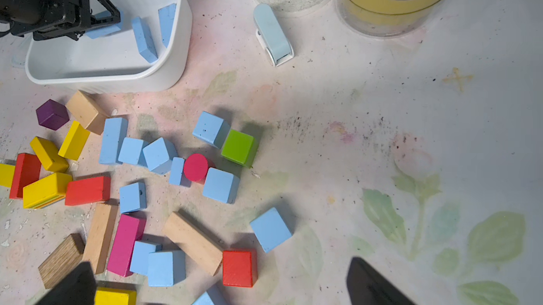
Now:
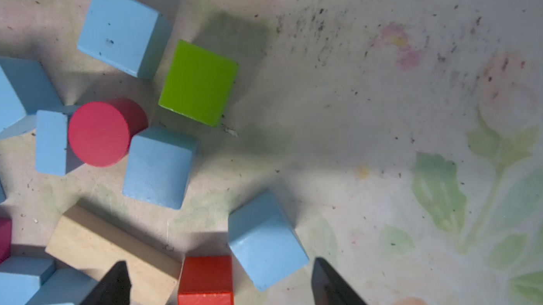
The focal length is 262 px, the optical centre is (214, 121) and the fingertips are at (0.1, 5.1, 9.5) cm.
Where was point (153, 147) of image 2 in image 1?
[218, 172]
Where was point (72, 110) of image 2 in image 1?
[186, 157]
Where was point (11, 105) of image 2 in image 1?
[164, 155]
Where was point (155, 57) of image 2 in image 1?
[221, 137]
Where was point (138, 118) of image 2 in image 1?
[212, 164]
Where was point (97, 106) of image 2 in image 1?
[196, 155]
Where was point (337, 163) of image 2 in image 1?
[315, 193]
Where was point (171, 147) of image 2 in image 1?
[225, 172]
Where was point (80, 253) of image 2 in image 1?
[177, 233]
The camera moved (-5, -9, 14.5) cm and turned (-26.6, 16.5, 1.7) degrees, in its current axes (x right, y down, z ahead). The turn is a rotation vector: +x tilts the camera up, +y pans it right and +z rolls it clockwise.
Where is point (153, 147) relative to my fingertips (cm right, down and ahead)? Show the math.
In image 1: (218, 172)
Lens distortion: small
Without the rotation = (218, 172) rotated by (26.6, -16.5, -1.7) degrees = (138, 48)
Parallax in y = 48 − 147 = -99 px
Pixels from centre = 48 − 121 = -73 px
Depth = (focal length × move down − pixels from centre × move ahead) / parallax = (262 × (-9) − (-73) × 14.5) / (-99) = (-2358 − (-1058.5)) / (-99) = -1299.5 / (-99) = 13.1 cm
Right of the camera = (x − centre x) × depth / focal length = (153 − 214) × 13.1 / 262 = -3.1 cm
Down from the camera = (y − centre y) × depth / focal length = (147 − 121) × 13.1 / 262 = 1.3 cm
Offset = (right, down, depth) − fingertips = (-3.1, 1.3, 13.1) − (0.1, 5.1, 9.5) = (-3.2, -3.8, 3.6) cm
Between the fingers? no
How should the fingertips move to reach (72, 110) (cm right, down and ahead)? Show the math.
In image 1: (186, 157)
Lens distortion: small
Without the rotation = (186, 157) rotated by (26.6, -16.5, -1.7) degrees = (99, 31)
Parallax in y = 31 − 110 = -79 px
Pixels from centre = 31 − 121 = -90 px
Depth = (focal length × move down − pixels from centre × move ahead) / parallax = (262 × (-9) − (-90) × 14.5) / (-79) = (-2358 − (-1305)) / (-79) = -1053 / (-79) = 13.3 cm
Right of the camera = (x − centre x) × depth / focal length = (72 − 214) × 13.3 / 262 = -7.2 cm
Down from the camera = (y − centre y) × depth / focal length = (110 − 121) × 13.3 / 262 = -0.6 cm
Offset = (right, down, depth) − fingertips = (-7.2, -0.6, 13.3) − (0.1, 5.1, 9.5) = (-7.3, -5.7, 3.8) cm
Between the fingers? no
